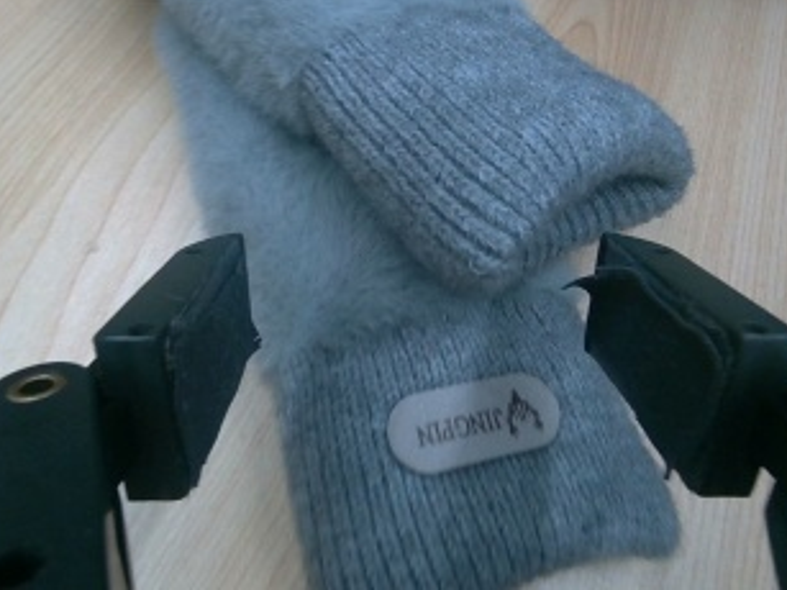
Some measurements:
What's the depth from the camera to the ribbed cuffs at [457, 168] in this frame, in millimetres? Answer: 130 mm
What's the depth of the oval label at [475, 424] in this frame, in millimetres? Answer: 132 mm
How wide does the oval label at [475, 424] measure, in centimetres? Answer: 1.8 cm
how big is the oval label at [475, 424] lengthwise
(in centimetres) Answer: 4.3 cm
